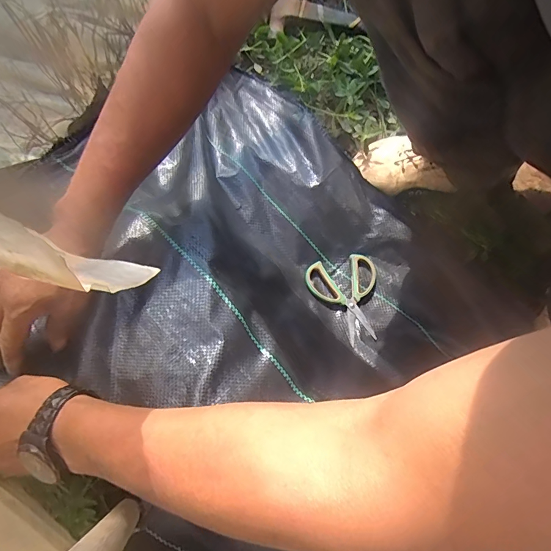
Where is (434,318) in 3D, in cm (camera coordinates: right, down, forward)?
(21.3, 5.8, 50.8)

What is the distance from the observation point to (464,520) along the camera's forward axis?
141mm

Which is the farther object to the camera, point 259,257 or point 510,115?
point 259,257

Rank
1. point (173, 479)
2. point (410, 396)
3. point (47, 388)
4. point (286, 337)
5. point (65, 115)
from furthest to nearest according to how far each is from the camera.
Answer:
1. point (65, 115)
2. point (286, 337)
3. point (47, 388)
4. point (173, 479)
5. point (410, 396)

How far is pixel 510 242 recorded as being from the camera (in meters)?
0.543

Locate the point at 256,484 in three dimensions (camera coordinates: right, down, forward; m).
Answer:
(-0.009, 0.104, 0.187)

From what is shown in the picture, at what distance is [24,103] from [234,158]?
0.912ft

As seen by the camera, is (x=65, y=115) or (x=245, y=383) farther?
(x=65, y=115)

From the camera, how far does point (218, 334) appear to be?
0.388 meters

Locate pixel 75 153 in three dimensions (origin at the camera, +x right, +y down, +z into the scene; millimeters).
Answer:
(-297, -182, 561)

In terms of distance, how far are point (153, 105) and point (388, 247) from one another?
0.353 m

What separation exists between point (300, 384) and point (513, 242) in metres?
0.377

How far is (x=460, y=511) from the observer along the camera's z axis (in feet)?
0.462

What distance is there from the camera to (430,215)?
54.5 centimetres

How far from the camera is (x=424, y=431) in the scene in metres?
0.152

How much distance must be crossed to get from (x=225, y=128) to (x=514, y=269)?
1.514 ft

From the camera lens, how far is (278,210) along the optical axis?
0.529 metres

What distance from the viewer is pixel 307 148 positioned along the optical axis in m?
0.546

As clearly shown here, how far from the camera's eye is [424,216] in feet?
1.810

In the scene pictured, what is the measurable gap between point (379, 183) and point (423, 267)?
0.136m

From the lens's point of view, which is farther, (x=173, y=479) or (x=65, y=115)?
(x=65, y=115)

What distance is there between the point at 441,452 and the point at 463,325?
401 millimetres

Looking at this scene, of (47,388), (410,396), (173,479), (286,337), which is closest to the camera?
(410,396)
